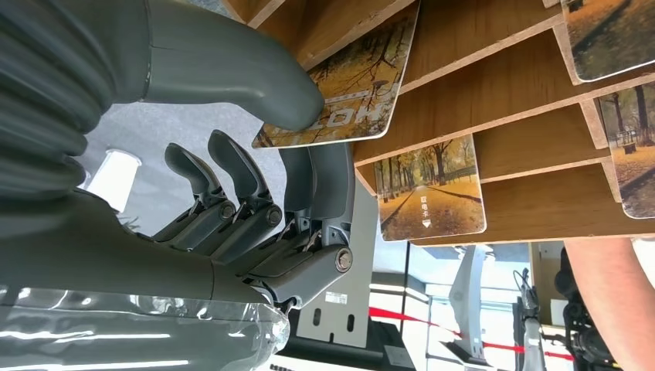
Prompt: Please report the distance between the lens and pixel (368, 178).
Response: 216 mm

